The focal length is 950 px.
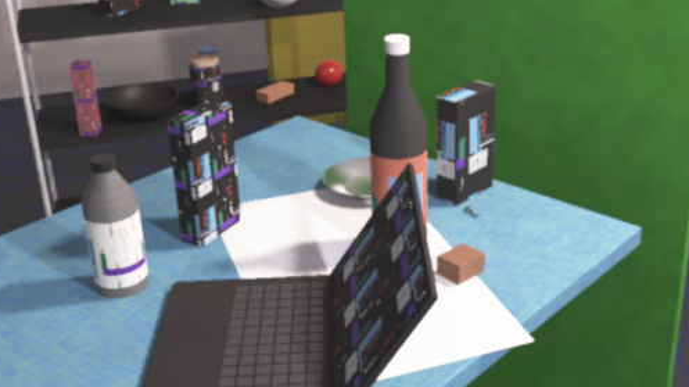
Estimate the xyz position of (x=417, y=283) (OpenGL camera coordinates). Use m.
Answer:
(0.073, -0.090, -0.943)

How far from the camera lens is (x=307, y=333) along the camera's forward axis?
112.2 centimetres

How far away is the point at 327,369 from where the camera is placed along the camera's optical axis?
41.64 inches

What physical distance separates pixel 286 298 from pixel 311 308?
41 millimetres

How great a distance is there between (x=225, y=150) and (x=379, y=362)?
1.666ft

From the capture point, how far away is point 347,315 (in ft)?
3.58

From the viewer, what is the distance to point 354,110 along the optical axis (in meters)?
1.89

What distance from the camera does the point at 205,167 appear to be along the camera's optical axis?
1.31 meters

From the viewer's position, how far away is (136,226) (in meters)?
1.21

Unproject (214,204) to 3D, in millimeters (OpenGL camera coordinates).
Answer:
(-183, -15, -1346)

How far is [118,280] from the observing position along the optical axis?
1222 mm

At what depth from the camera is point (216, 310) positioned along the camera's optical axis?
1176 millimetres

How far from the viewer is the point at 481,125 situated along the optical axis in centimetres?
141.0

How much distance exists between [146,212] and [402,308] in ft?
2.03

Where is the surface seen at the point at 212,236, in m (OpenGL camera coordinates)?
(-0.186, -0.061, -1.359)
